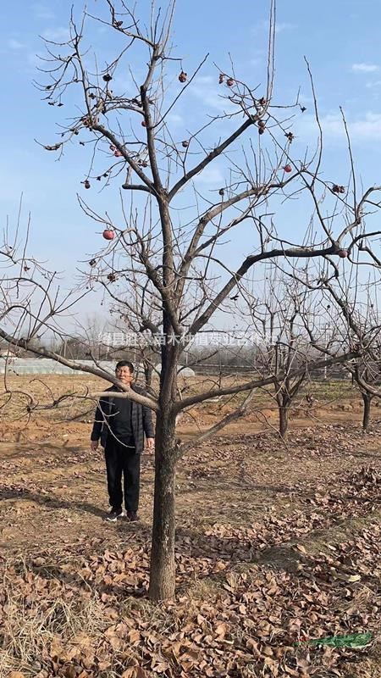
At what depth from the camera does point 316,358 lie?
14.0 ft

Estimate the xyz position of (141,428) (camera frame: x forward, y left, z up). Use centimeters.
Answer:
(626, 54, -99)

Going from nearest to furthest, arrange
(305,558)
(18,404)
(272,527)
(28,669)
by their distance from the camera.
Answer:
1. (28,669)
2. (305,558)
3. (272,527)
4. (18,404)

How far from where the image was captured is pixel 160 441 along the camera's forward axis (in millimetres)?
3922

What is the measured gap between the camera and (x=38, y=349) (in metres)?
3.33

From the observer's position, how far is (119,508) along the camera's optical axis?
630 centimetres

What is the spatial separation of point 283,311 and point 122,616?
3.85 meters

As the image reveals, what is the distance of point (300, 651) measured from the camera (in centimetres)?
340

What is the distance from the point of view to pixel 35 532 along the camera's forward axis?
227 inches

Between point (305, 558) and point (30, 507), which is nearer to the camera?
point (305, 558)

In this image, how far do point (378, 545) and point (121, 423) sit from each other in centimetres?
288

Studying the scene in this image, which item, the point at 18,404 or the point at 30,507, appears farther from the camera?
the point at 18,404

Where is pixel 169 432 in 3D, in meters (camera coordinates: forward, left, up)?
(3.90, 0.14, -0.65)

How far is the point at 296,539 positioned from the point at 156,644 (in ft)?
7.88

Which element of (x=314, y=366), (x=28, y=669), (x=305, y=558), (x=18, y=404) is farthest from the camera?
(x=18, y=404)

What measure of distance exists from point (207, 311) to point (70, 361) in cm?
102

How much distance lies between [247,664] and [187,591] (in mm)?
920

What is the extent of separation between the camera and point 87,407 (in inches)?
656

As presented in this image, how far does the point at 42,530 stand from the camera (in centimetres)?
585

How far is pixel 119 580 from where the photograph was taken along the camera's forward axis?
174 inches

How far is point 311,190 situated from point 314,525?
3.66 m

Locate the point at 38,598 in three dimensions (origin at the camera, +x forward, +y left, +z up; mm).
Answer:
(3914, 1057, -1805)
